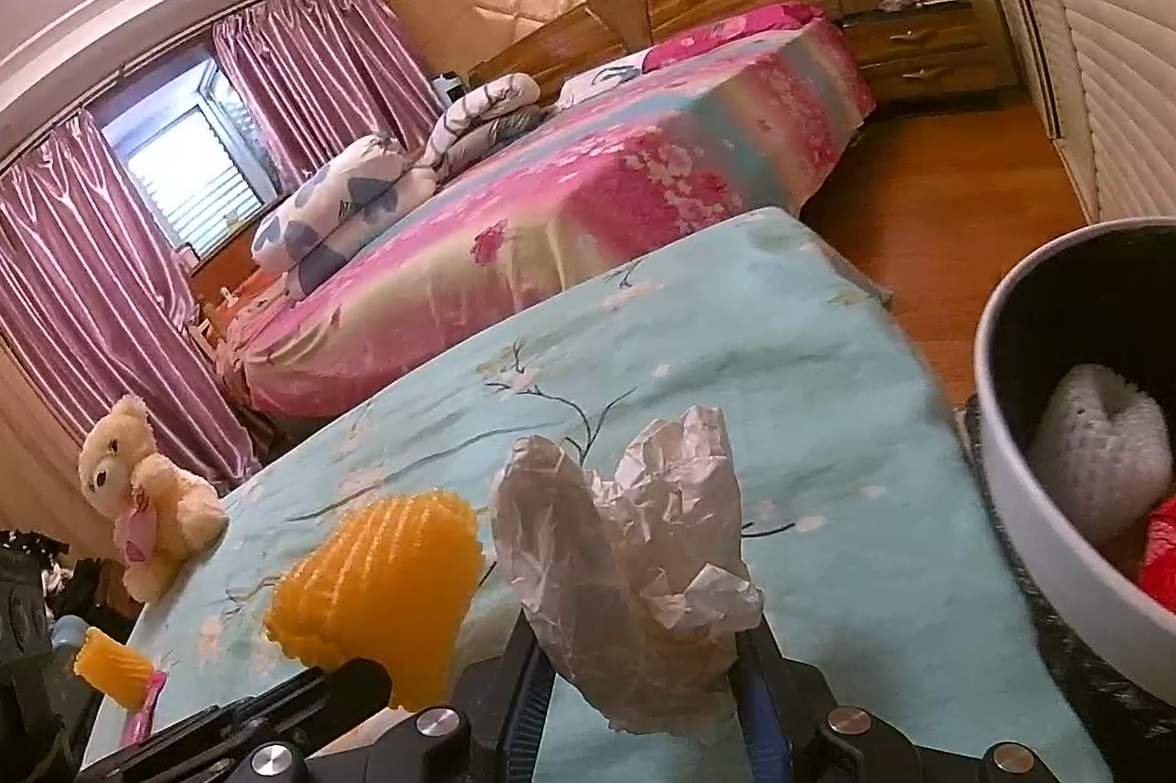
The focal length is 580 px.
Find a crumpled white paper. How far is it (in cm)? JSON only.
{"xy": [635, 545], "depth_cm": 10.6}
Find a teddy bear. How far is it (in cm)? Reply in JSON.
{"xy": [140, 495], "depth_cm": 45.4}
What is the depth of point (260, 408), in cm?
166.2
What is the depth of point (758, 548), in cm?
18.1
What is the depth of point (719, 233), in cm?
35.3
